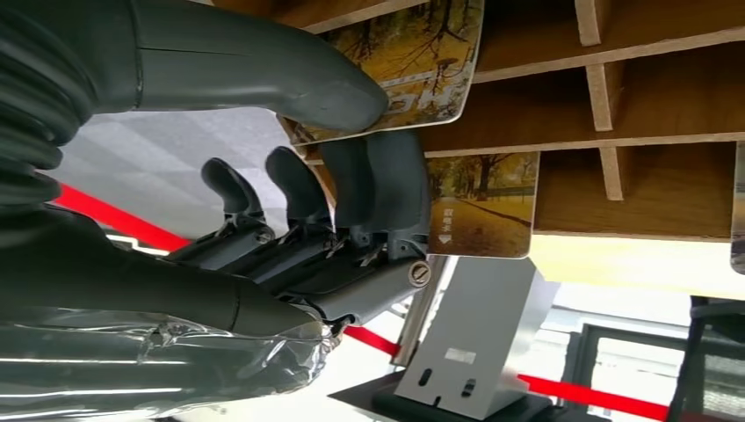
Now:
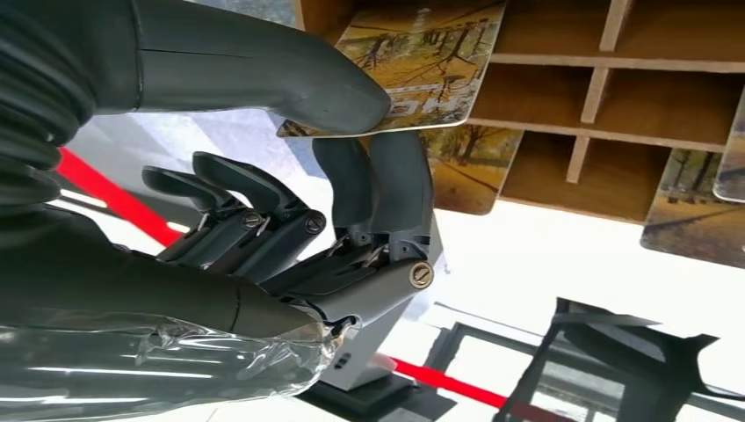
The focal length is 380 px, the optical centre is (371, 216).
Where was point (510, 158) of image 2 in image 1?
[534, 183]
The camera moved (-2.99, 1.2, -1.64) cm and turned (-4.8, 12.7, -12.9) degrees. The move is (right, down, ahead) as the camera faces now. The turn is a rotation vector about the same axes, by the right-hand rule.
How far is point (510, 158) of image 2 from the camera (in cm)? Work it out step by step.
In image 1: (534, 183)
Lens distortion: small
Without the rotation = (534, 183) rotated by (4.8, -12.7, 12.9) degrees = (449, 180)
Disparity in x = 449 − 510 = -61 px
Pixels from centre = 449 − 371 = 78 px
Depth = (focal length × move right − pixels from centre × move ahead) / disparity = (380 × (-2.99) − 78 × (-1.64)) / (-61) = (-1136.2 − (-127.92)) / (-61) = -1008.28 / (-61) = 16.5 cm
